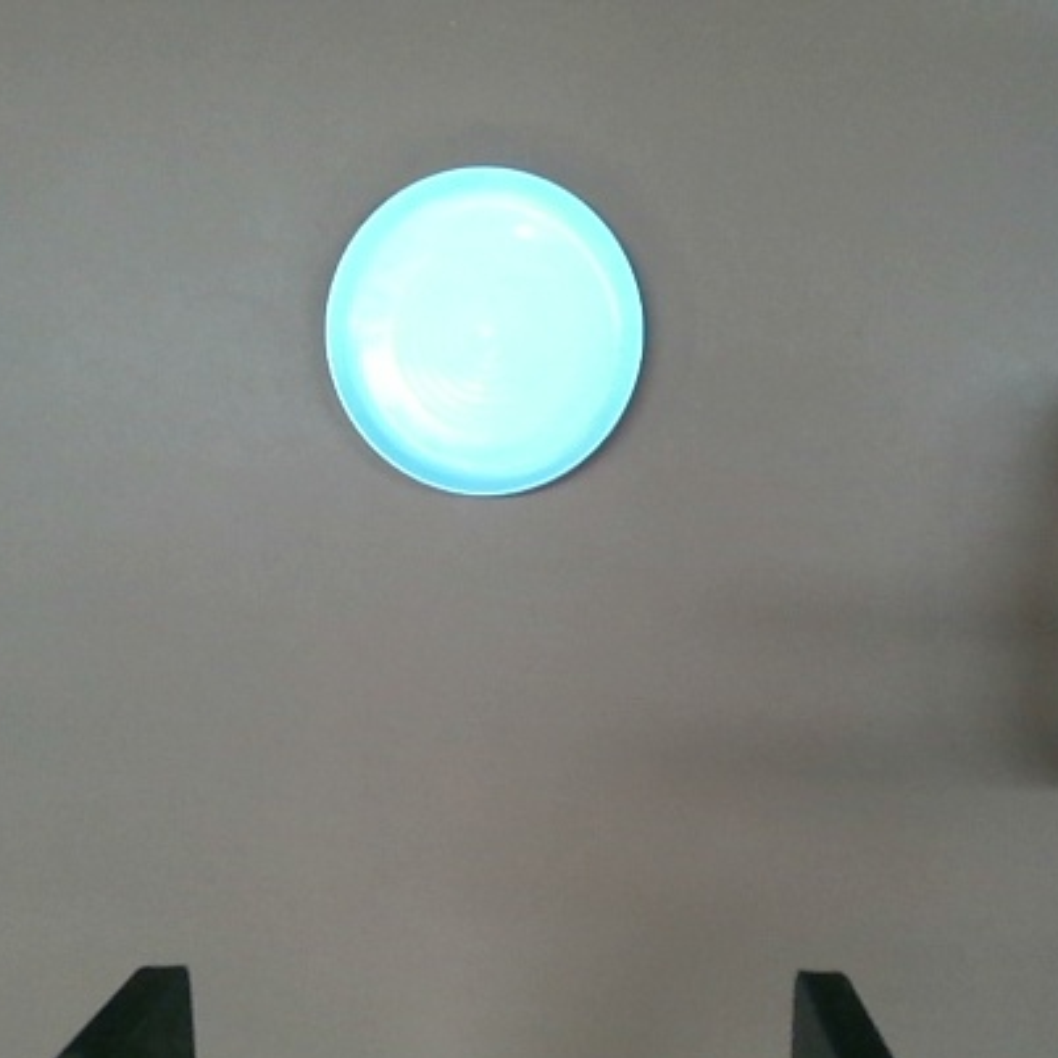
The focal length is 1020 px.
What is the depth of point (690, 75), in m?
0.582
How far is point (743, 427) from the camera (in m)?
0.615
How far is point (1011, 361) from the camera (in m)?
0.605
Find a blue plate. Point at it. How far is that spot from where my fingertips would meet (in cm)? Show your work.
Where the fingertips would meet: at (491, 1028), depth ≈ 16.4 cm
Blue plate: at (485, 335), depth ≈ 60.3 cm
Ahead = object depth − fingertip depth = 60.3 − 16.4 = 43.9 cm
Right of the fingertips ≈ -3.1 cm
Down from the fingertips ≈ -24.4 cm
Straight-line distance = √(ahead² + right² + down²) = √(43.9² + (-3.1)² + (-24.4)²) = 50.3 cm
